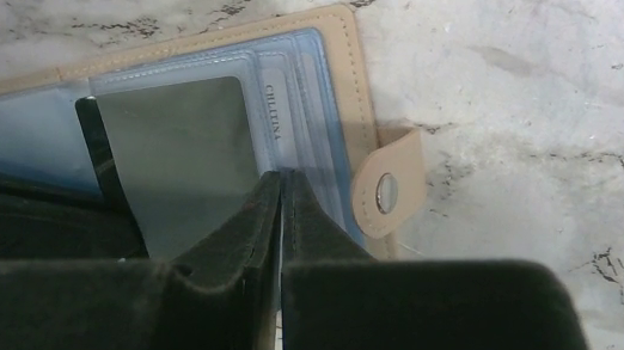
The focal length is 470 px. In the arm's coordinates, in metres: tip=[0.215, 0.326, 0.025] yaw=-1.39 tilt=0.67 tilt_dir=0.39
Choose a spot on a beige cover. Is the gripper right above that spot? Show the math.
Beige cover: at (399, 160)
Where the gripper would land: (294, 170)
Offset right in the picture: about 0.035 m
Offset up in the picture: about 0.008 m
Picture right, in the arm's axes = (cos(yaw), sin(yaw)) = (cos(-1.39), sin(-1.39)) = (0.180, -0.984)
Picture up, in the arm's axes = (-sin(yaw), cos(yaw)) = (0.984, 0.180)
Move = offset right * picture right + offset up * picture up = 0.035 * (0.180, -0.984) + 0.008 * (0.984, 0.180) = (0.014, -0.033) m
Goal = tip + move = (0.215, 0.326) + (0.014, -0.033) = (0.229, 0.293) m
Length of the move = sqrt(0.014^2 + (-0.033)^2) = 0.036 m
Lined up (within 0.02 m)? 0.036 >= 0.02, so no
